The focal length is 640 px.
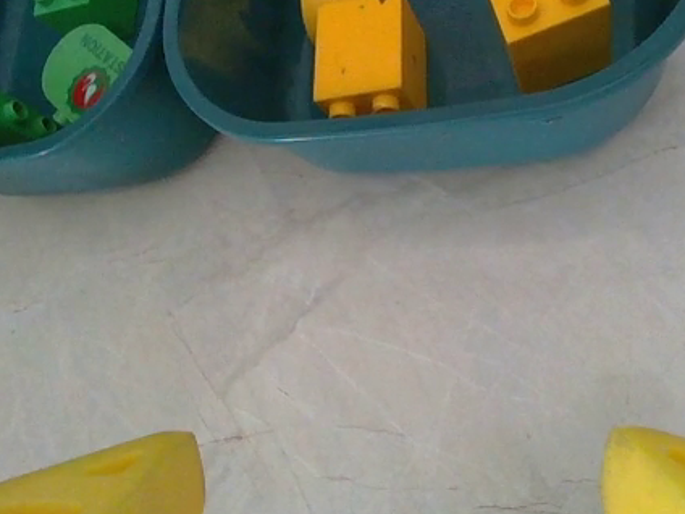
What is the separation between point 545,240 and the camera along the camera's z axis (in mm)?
207

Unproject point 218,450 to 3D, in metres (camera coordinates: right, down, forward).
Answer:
(-0.044, 0.070, 0.238)

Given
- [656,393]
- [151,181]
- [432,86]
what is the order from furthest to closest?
[151,181], [432,86], [656,393]

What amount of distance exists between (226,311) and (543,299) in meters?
0.119

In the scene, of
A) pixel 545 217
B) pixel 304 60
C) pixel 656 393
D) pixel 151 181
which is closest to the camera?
pixel 656 393

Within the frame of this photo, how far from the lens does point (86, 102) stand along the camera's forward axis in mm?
256

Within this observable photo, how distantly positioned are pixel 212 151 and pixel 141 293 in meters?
0.065

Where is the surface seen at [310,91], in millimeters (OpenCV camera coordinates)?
(-12, -67, 253)

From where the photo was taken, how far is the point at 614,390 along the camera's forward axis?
0.189m

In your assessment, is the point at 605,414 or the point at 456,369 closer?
the point at 605,414

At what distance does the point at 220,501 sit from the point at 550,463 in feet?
0.381

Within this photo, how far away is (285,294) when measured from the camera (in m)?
0.241

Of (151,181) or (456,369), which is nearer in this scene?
(456,369)

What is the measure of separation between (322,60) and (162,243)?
10.6 cm

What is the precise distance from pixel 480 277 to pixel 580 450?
0.204 feet

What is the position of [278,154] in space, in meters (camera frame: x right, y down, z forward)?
(-0.025, -0.042, 0.257)

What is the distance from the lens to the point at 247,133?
182 mm

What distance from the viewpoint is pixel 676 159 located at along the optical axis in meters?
0.196

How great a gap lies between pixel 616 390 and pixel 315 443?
0.332 ft

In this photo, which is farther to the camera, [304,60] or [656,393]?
[304,60]

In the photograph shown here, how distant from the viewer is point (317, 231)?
242 mm

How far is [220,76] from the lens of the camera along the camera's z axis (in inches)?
8.57

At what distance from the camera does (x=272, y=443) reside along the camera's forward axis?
9.06 inches
